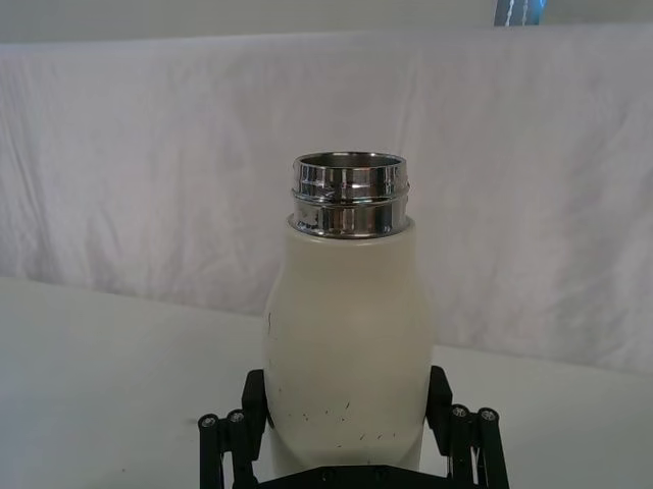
Question: Is the spot at (362, 291) less than 200 mm out from the lens? (yes/no)
Answer: Yes.

Question: So how far away from us is the thermos at (347, 326) in this picture? Use mm. Roughly is fine.
Answer: 133 mm.

Question: What's the range from the camera to the spot at (165, 262)? Use mm. Roughly is fine.
Answer: 566 mm.

Question: Give an estimate of the distance between the thermos at (347, 326) and the spot at (3, 214). Use mm. Roughly is fine.
Answer: 718 mm.

Question: Is it the spot at (350, 276) or the spot at (19, 381) that's farther from the camera?
Answer: The spot at (19, 381).

Question: In this picture, how far from the camera is the spot at (3, 214)? Use mm. Roughly is fine.
Answer: 624 mm.

Question: What is the Euclidean distance between the spot at (411, 161) and the spot at (165, 262)? Use mm. Roughly is fine.
Answer: 365 mm.

Question: The spot at (460, 472) is how far from the camera? Use mm. Roughly is fine.
Answer: 136 mm.

